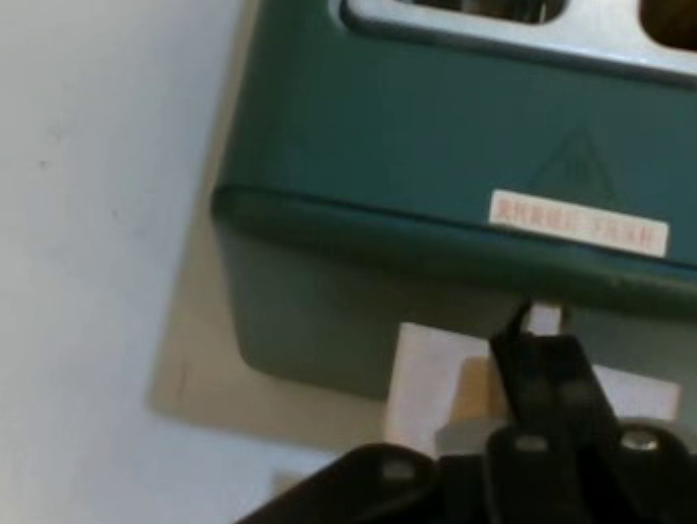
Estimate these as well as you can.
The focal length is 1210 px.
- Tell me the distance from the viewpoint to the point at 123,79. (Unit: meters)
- 0.381 meters
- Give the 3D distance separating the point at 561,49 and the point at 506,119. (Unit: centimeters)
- 1.6 centimeters
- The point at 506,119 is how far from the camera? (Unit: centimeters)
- 21.2 centimeters
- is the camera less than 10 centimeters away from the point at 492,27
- No
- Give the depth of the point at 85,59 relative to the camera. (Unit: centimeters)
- 38.3 centimeters
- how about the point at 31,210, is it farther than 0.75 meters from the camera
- No
